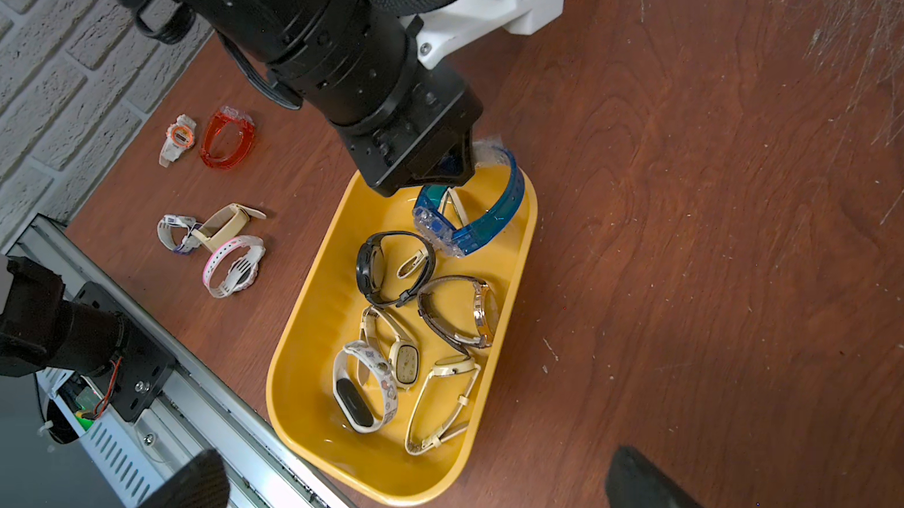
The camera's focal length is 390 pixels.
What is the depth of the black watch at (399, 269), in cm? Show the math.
Actual size ≈ 6.8 cm
Edges: (356, 269), (435, 269)
Size in pixels = 435 - 356 = 79 px
Distance from the camera = focal length · actual size / size in pixels = 390 · 6.8 / 79 = 33.6 cm
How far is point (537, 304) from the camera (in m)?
0.321
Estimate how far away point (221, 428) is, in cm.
36.2
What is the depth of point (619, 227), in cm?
32.7
